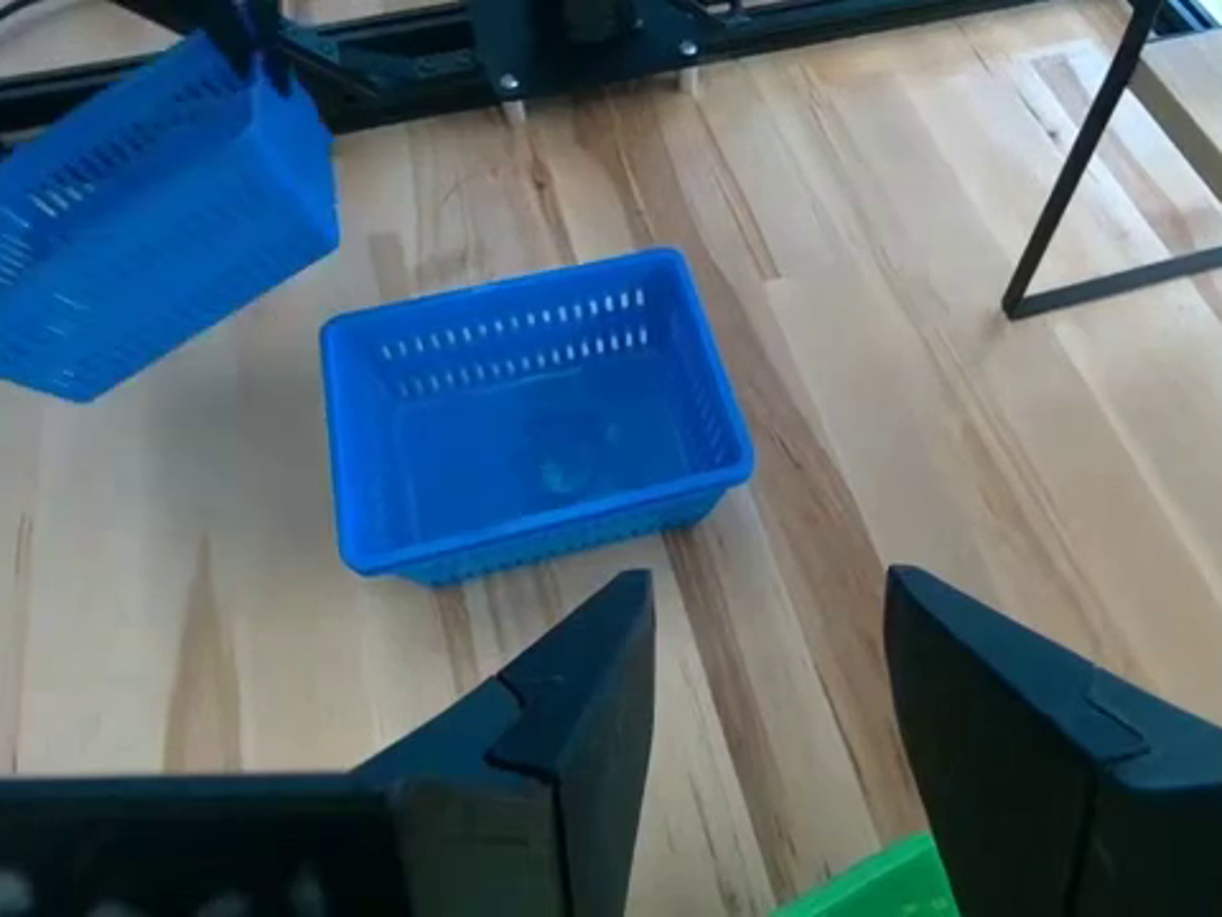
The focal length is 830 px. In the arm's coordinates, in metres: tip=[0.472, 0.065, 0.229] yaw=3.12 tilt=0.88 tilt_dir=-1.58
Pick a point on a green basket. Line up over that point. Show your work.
Green basket: at (902, 867)
Spot straight below the gripper: (734, 820)
Error right in the picture ≈ 0.048 m
Error up in the picture ≈ -0.020 m
Picture right, in the arm's axes = (cos(yaw), sin(yaw)) = (cos(3.12), sin(3.12)) = (-1.000, 0.022)
Picture up, in the arm's axes = (-sin(yaw), cos(yaw)) = (-0.022, -1.000)
Move = error right × picture right + error up × picture up = 0.048 × (-1.000, 0.022) + (-0.020) × (-0.022, -1.000) = (-0.048, 0.021) m
Goal = tip + move = (0.472, 0.065) + (-0.048, 0.021) = (0.424, 0.086) m
Length of the move = √((-0.048)² + 0.021²) = 0.052 m
Lined up before the move (within 0.02 m)? 0.052 ≥ 0.02, so no
